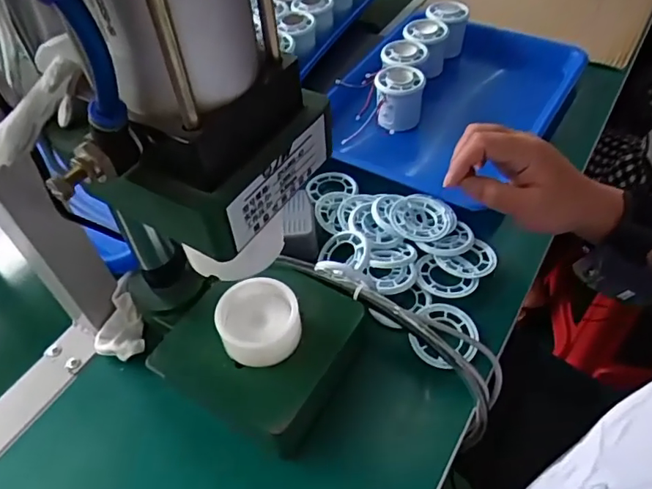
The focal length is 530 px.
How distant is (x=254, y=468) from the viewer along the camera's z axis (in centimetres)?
44.0

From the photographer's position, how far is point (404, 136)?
25.60 inches

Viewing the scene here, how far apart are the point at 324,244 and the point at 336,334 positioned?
0.393ft

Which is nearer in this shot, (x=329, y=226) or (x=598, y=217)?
(x=598, y=217)

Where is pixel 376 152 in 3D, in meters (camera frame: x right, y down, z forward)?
(0.062, -0.111, 0.643)

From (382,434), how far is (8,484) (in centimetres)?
29.0

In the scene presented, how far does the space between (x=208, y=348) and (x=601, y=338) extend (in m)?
1.055

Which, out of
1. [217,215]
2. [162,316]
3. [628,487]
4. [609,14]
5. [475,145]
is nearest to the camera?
[217,215]

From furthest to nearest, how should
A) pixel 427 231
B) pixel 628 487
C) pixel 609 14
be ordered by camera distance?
pixel 609 14 > pixel 427 231 > pixel 628 487

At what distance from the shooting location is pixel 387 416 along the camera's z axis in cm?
45.6

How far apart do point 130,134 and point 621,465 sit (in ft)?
0.968

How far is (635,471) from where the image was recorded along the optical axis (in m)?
0.270

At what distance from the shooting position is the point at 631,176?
875 mm

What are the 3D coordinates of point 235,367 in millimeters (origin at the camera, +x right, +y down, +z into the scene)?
(-68, 92, 398)

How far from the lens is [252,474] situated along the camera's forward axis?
17.28 inches

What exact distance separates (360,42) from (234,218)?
0.629 m

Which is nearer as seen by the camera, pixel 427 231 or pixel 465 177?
pixel 465 177

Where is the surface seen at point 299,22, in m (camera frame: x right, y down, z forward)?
(-0.034, -0.289, 0.691)

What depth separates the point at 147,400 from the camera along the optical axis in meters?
0.430

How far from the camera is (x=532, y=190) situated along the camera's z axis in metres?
0.408

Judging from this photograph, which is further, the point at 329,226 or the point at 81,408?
the point at 329,226

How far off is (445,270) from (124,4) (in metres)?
0.374

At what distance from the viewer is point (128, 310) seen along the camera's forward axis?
1.523 feet
